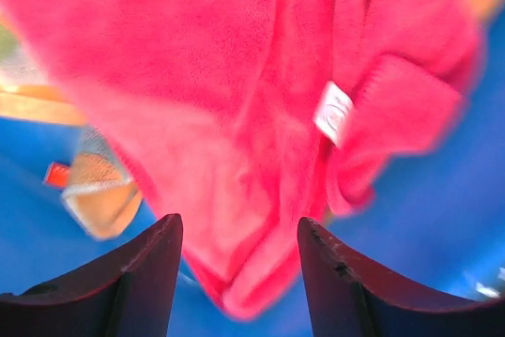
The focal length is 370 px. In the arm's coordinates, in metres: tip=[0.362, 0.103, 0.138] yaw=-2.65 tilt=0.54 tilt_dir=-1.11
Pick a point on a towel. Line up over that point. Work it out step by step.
Towel: at (200, 58)
Spot straight below the gripper: (238, 168)
Offset right in the image ≈ -0.022 m
Offset up in the image ≈ 0.064 m
Image right, in the arm's axes = (cos(yaw), sin(yaw)) = (cos(-2.65), sin(-2.65)) = (-0.882, -0.472)
Image up, in the arm's axes = (-sin(yaw), cos(yaw)) = (0.472, -0.882)
Move = offset right × image right + offset up × image up = -0.022 × (-0.882, -0.472) + 0.064 × (0.472, -0.882) = (0.050, -0.046) m
Goal = tip + move = (0.362, 0.103) + (0.050, -0.046) = (0.412, 0.057) m
Length of the move = √(0.050² + (-0.046)²) = 0.068 m
Already lined up (within 0.02 m)? 0.068 ≥ 0.02, so no
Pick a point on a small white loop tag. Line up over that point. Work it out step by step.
Small white loop tag: at (335, 105)
Spot straight below the gripper: (238, 168)
Offset right in the image ≈ 0.052 m
Offset up in the image ≈ 0.042 m
Image right, in the arm's axes = (cos(yaw), sin(yaw)) = (cos(-2.65), sin(-2.65)) = (-0.882, -0.472)
Image up, in the arm's axes = (-sin(yaw), cos(yaw)) = (0.472, -0.882)
Move = offset right × image right + offset up × image up = 0.052 × (-0.882, -0.472) + 0.042 × (0.472, -0.882) = (-0.026, -0.062) m
Goal = tip + move = (0.362, 0.103) + (-0.026, -0.062) = (0.336, 0.041) m
Length of the move = √((-0.026)² + (-0.062)²) = 0.067 m
Already lined up (within 0.02 m)? 0.067 ≥ 0.02, so no
